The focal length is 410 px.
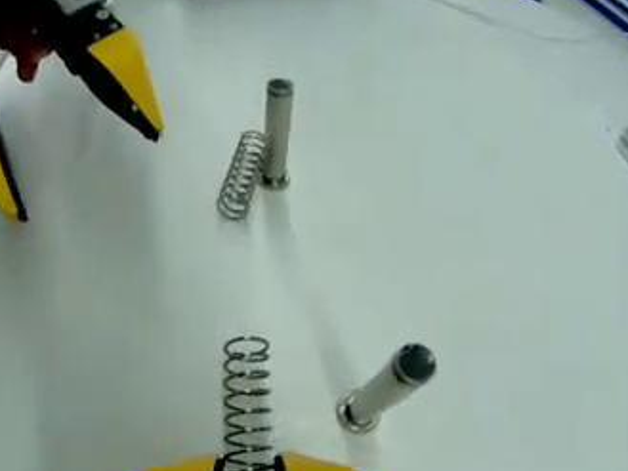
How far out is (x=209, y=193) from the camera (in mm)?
197

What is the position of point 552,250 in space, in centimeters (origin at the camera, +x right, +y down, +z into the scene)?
(14.6, 0.6, 21.3)

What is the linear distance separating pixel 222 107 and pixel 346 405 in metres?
0.191

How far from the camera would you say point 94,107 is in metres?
0.232

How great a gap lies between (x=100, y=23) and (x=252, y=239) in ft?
0.391

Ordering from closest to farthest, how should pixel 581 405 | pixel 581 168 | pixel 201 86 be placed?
pixel 581 405, pixel 201 86, pixel 581 168

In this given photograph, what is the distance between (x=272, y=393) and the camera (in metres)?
0.141

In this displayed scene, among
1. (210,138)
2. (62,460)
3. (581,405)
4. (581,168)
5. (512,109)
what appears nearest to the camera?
(62,460)

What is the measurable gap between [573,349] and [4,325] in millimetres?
277

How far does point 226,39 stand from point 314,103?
0.118 meters

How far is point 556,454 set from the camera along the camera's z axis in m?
0.140

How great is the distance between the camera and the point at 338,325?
6.43 inches

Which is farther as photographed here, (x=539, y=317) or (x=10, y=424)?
(x=539, y=317)

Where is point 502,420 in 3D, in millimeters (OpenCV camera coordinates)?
(85, 77, 147)

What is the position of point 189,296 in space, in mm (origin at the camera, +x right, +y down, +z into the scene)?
(-51, 25, 160)

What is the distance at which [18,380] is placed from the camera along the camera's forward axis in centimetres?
12.2

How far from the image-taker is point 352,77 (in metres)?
0.289

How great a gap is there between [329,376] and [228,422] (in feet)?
0.140

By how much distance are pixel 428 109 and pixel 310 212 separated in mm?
143

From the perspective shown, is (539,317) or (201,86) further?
(201,86)

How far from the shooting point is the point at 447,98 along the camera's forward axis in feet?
0.966

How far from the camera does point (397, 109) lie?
269 millimetres
